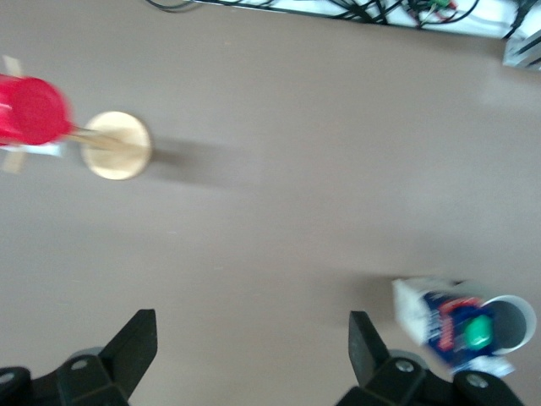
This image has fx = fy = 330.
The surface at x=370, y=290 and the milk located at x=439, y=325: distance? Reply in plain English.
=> The straight-line distance between the surface at x=370, y=290 and the milk located at x=439, y=325 is 161 mm.
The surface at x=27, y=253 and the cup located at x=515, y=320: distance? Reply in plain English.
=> The straight-line distance between the surface at x=27, y=253 and the cup located at x=515, y=320 is 855 mm.
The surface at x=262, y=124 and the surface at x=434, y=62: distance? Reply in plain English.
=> The straight-line distance between the surface at x=262, y=124 and the surface at x=434, y=62 is 314 mm.
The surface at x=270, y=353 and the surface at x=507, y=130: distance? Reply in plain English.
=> The straight-line distance between the surface at x=270, y=353 and the surface at x=507, y=130 is 569 mm.
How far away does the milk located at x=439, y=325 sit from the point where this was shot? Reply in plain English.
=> From the lens, the milk located at x=439, y=325 is about 426 mm away.
